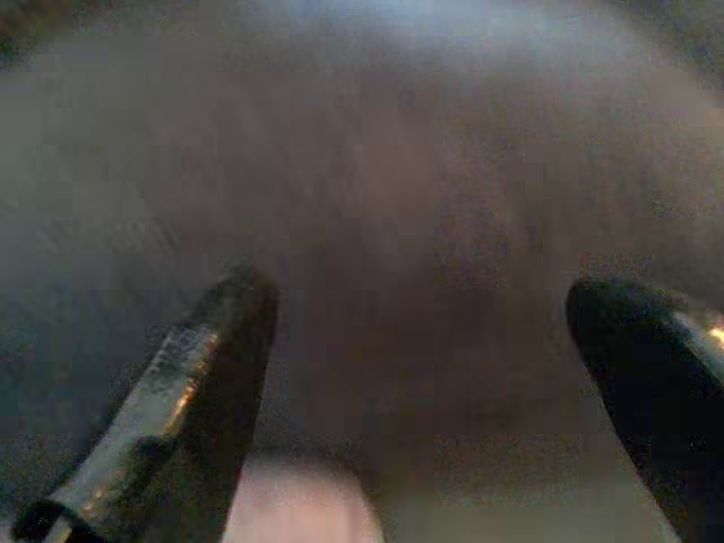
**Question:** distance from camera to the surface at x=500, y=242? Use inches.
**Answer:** 7.8 in from the camera.

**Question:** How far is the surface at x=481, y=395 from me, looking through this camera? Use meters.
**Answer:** About 0.222 m.

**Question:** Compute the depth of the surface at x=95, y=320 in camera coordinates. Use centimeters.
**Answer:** 18.0 cm from the camera.

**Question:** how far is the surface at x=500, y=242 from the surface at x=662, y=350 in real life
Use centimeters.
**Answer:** 13.2 cm

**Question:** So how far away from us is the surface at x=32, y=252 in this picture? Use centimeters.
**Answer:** It's 17.9 cm away.

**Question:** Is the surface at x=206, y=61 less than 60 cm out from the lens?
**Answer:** yes

